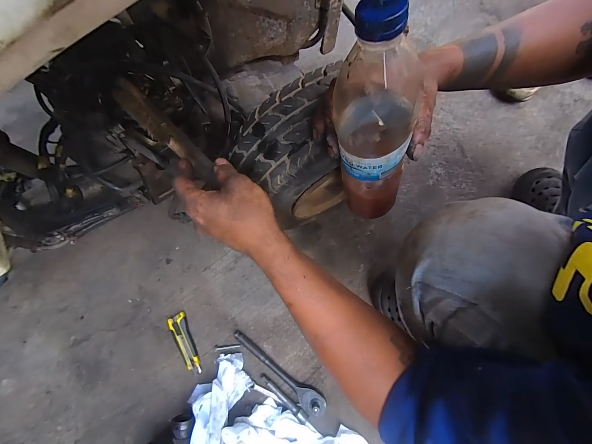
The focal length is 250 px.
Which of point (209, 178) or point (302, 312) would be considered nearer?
point (302, 312)

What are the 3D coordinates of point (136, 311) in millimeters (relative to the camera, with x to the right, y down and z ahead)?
(-393, 220, 624)

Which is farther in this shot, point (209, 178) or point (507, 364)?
point (209, 178)

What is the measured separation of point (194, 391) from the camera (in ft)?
1.871

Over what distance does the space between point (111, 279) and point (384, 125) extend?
0.731 metres

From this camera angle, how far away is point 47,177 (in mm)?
402

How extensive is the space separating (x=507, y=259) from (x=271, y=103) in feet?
0.979

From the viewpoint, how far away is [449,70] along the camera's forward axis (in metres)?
0.272

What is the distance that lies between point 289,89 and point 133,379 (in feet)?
2.285

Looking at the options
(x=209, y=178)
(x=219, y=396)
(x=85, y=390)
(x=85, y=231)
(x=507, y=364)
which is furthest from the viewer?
(x=85, y=390)

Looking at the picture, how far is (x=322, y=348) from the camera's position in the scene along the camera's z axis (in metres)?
0.231

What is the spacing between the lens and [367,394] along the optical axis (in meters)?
0.213

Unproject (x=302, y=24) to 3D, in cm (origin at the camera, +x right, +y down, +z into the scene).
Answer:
(1.2, -34.4, 44.1)

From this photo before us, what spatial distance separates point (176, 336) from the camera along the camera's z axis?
1.924ft

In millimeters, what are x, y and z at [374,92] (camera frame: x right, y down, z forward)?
(56, -92, 179)

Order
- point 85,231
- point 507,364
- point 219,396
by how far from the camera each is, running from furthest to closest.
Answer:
point 219,396, point 85,231, point 507,364

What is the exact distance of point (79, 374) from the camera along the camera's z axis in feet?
1.950

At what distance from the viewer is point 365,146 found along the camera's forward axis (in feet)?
0.719

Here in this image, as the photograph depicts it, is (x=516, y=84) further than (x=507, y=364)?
Yes

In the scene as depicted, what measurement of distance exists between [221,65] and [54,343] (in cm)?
74.5

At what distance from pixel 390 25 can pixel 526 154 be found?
2.243 ft

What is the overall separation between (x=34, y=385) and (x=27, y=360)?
6.0cm

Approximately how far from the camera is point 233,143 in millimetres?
361
